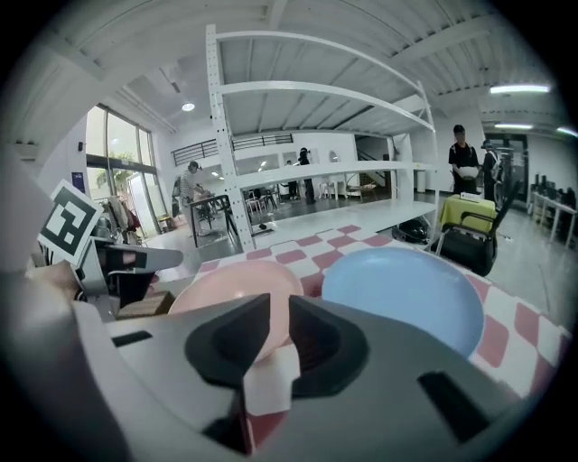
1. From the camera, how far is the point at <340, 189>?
From where the picture was taken, the point at <340, 189> is about 387.6 cm away.
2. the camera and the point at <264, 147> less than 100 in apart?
Nope.
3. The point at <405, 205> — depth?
The point at <405, 205> has a depth from the camera of 116.4 cm.
